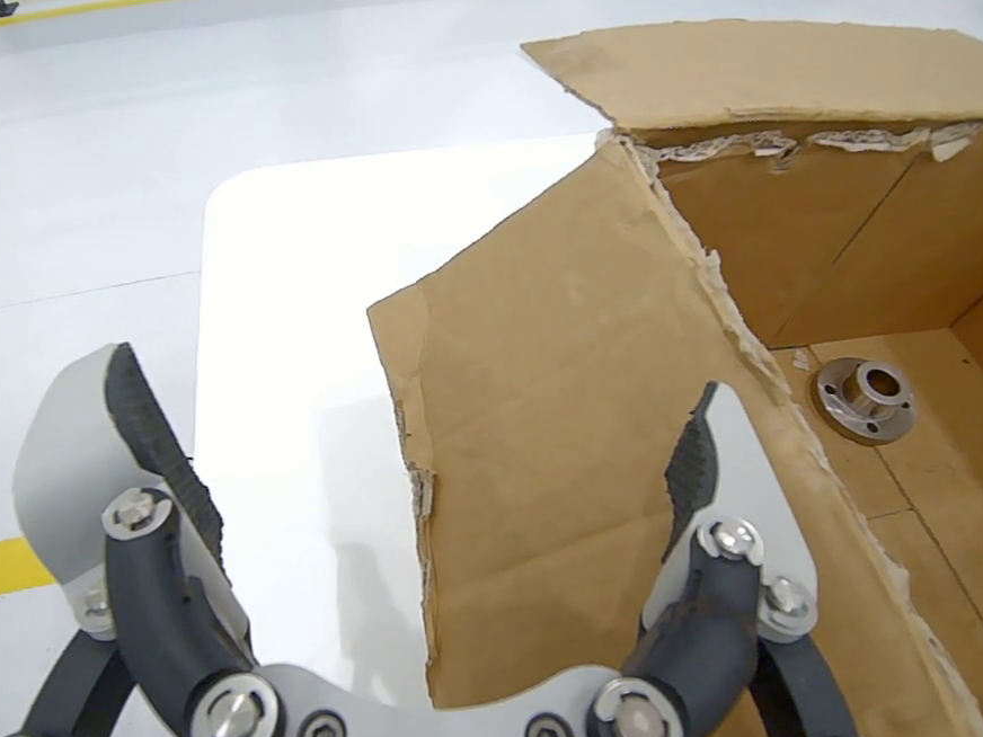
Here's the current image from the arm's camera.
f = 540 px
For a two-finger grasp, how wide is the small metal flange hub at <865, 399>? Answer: Approximately 6.3 centimeters
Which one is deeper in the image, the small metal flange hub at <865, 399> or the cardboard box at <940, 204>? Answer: The small metal flange hub
